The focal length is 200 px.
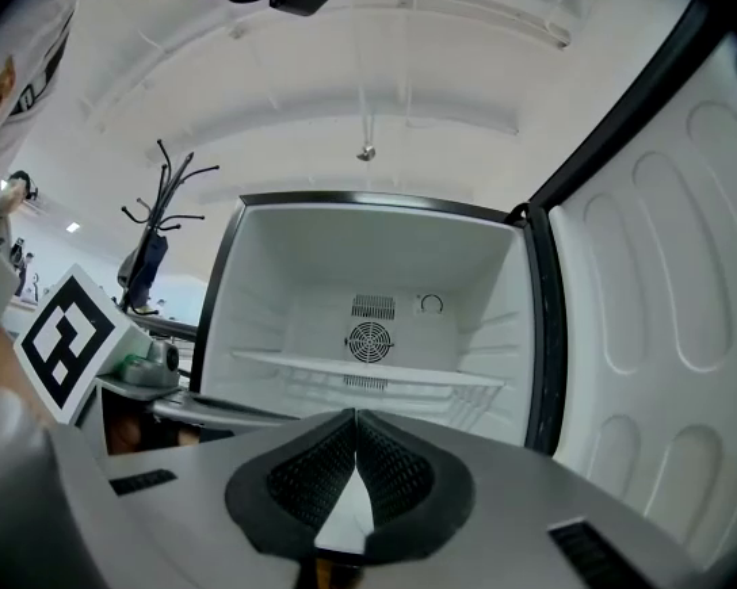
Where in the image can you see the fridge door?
[678,298]

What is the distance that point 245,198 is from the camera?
10.77 inches

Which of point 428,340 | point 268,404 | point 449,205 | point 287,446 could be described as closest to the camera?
point 287,446

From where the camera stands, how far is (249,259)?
27.5 cm

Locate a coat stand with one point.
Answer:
(161, 217)

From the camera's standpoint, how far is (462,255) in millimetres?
318

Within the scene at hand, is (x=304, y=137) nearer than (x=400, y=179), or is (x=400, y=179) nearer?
(x=304, y=137)

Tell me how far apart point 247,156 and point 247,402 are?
387.2 centimetres

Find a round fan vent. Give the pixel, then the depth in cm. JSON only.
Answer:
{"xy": [371, 343], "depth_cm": 41.7}

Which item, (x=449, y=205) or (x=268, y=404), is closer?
(x=449, y=205)

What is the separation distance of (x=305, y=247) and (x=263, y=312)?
13.4cm

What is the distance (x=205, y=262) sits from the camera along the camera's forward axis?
365.2 cm

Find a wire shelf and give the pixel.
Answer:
(366, 371)

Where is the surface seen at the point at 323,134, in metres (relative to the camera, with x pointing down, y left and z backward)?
(-2.260, 0.602, -2.463)

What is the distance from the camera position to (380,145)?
2.636 m

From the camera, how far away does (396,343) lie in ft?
1.366

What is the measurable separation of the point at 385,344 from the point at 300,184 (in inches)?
149.03

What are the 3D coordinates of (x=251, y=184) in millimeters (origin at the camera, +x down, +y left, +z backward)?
(-2081, 2146, -3262)

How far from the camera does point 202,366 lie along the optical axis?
0.203m

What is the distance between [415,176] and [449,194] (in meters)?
0.711

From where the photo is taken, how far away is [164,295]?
3.811 m
